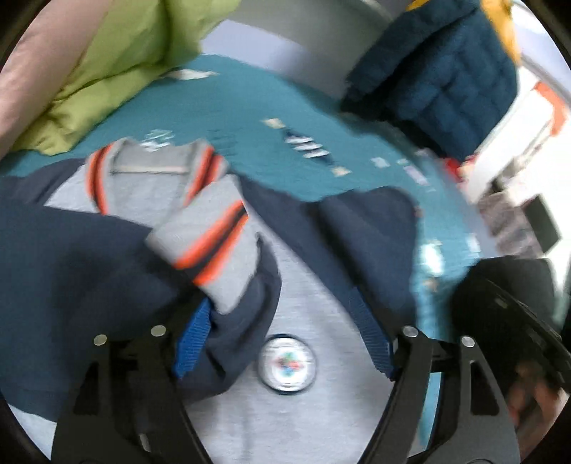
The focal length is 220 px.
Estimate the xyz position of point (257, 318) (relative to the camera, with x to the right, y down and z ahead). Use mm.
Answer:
(-19, 58, 134)

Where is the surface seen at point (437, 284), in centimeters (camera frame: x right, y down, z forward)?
(27.3, 9.9, 31.7)

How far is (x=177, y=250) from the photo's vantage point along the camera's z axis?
0.282ft

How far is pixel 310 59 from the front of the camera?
58.1 centimetres

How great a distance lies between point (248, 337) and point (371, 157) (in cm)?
51.1

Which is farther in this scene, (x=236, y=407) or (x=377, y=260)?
(x=377, y=260)

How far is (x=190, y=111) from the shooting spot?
256 mm

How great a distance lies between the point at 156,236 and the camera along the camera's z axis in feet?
0.270

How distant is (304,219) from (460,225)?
82.7 centimetres

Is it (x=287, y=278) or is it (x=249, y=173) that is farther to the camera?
(x=249, y=173)

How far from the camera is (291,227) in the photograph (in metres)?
0.210

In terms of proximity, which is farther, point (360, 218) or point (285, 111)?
point (285, 111)

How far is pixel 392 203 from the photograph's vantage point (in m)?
0.355

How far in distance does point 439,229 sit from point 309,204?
1.491 ft

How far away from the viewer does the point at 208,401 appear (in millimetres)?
96

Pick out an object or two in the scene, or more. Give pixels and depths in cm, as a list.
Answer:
- teal bedspread (250, 107): 34.3 cm
- round badge (287, 362): 13.5 cm
- sweatshirt (296, 410): 11.2 cm

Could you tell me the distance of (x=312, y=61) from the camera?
1.933 feet

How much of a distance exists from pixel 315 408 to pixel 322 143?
40.3 cm
